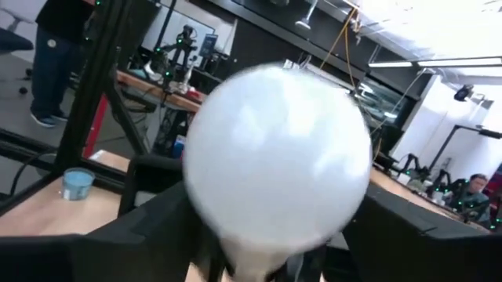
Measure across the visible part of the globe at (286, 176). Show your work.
Actual span ≈ 5.3 cm
Endpoints: (231, 76), (324, 243)
Span in pixels = √((324 − 231)² + (243 − 76)²) = 191 px
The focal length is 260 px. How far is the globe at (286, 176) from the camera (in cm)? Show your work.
Distance = focal length × actual span ÷ span in pixels = 260 × 5.3 ÷ 191 = 7.2 cm
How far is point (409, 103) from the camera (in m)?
4.679
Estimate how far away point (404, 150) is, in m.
4.537
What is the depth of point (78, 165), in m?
0.538
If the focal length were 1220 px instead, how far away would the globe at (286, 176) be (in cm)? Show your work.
Distance = focal length × actual span ÷ span in pixels = 1220 × 5.3 ÷ 191 = 33.9 cm
